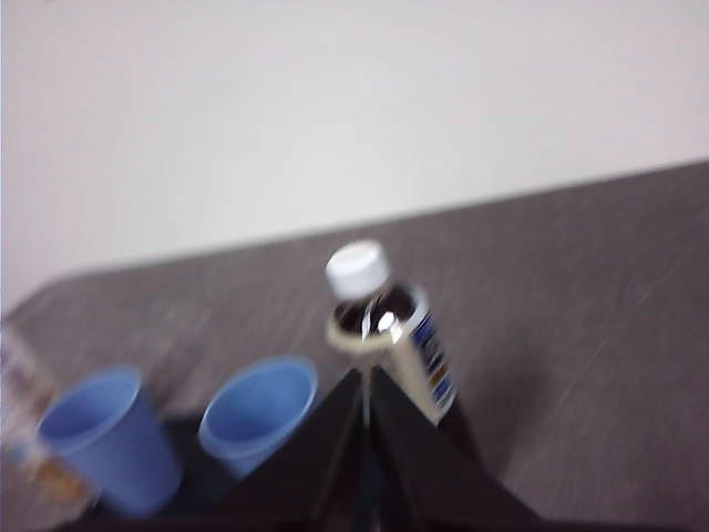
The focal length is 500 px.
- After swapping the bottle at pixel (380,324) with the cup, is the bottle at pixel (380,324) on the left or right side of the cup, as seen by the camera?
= left
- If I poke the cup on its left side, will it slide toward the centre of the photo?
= yes
